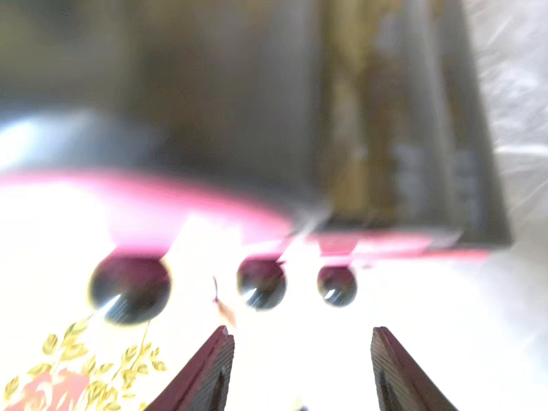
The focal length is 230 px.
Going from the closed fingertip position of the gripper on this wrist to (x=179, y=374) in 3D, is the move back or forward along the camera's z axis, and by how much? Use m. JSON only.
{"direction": "back", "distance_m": 0.020}

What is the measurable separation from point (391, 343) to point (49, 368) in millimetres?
715

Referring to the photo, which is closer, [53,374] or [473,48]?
[473,48]

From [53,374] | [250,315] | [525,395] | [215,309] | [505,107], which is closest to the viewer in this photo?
[525,395]

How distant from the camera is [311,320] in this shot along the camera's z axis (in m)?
0.219

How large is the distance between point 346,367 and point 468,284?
11.2cm

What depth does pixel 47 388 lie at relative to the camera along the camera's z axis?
0.512m

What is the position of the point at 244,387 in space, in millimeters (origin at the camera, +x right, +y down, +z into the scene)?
(-37, 222, 306)

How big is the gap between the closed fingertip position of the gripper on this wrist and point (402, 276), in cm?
9.7

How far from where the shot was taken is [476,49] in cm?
13.2

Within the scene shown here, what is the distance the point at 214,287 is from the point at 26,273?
0.434 m

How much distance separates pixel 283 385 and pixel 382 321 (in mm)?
144

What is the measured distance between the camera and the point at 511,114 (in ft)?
0.370

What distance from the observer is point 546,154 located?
99 mm

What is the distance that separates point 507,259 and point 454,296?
0.032 m

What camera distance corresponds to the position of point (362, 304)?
0.175m

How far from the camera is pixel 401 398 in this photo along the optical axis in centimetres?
6.9

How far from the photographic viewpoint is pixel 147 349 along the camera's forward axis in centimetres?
60.6

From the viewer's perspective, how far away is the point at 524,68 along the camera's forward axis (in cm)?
11.1

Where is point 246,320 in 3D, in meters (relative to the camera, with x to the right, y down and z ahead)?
(-0.036, 0.149, 0.325)

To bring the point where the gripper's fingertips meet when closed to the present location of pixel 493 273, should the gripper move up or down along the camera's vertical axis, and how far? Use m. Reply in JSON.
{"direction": "up", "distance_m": 0.018}

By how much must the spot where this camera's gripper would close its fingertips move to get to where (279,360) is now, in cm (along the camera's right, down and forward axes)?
(-0.4, 10.6, 15.7)

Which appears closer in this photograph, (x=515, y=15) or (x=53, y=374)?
(x=515, y=15)

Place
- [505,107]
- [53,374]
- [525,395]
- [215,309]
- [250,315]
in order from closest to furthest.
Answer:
1. [525,395]
2. [505,107]
3. [250,315]
4. [215,309]
5. [53,374]

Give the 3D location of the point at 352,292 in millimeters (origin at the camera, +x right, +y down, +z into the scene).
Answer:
(53, 55, 150)

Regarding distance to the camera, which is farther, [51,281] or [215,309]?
[51,281]

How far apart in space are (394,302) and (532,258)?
0.079 m
